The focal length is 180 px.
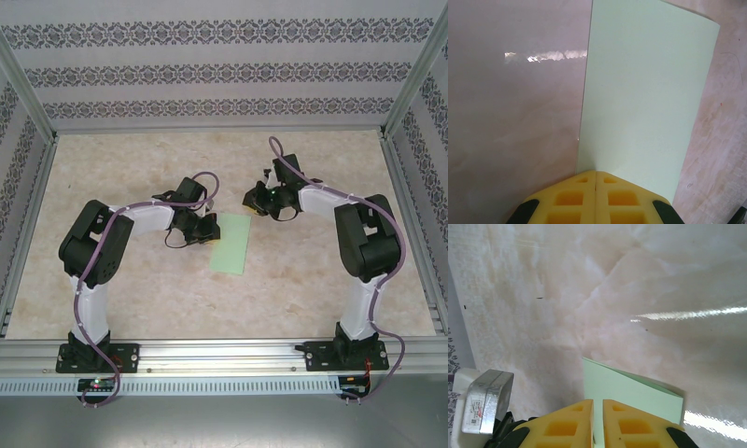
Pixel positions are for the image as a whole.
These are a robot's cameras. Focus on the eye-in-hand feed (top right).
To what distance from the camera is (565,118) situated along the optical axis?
7.4 centimetres

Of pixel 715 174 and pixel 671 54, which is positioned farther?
pixel 715 174

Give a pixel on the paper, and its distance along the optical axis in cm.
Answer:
[644, 93], 9.8 cm

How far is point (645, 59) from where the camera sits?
0.091 metres

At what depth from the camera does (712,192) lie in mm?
235

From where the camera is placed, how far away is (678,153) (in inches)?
5.66

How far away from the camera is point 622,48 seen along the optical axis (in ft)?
0.263

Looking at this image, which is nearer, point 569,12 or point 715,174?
point 569,12

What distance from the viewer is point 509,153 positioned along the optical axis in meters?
0.065

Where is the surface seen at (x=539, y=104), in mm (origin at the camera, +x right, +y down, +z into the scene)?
(-20, -3, 66)

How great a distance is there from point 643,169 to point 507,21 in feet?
0.356

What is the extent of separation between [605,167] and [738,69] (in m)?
0.156

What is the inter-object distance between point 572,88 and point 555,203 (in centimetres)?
4.4

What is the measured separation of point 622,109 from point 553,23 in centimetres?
5.0

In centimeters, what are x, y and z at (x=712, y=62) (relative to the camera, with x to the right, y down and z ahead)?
(8.5, -3.7, 13.2)

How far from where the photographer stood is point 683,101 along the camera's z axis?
12.4 cm

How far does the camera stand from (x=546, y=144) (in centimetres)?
7.3

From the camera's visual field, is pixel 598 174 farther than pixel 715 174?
No
